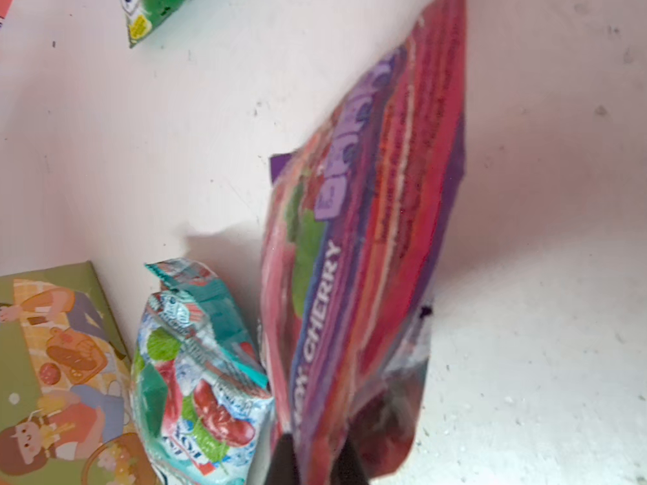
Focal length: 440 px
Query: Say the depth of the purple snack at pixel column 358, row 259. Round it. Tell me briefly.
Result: The distance between the lens and the purple snack at pixel column 358, row 259 is 0.08m.
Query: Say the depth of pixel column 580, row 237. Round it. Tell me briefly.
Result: The distance between the lens and pixel column 580, row 237 is 0.14m.
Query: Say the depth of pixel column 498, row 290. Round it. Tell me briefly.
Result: The distance between the lens and pixel column 498, row 290 is 0.16m.
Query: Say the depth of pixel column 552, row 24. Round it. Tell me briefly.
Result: The distance between the lens and pixel column 552, row 24 is 0.14m.
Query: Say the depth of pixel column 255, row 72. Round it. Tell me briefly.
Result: The distance between the lens and pixel column 255, row 72 is 0.23m.
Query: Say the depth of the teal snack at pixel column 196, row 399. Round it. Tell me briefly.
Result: The distance between the lens and the teal snack at pixel column 196, row 399 is 0.20m.
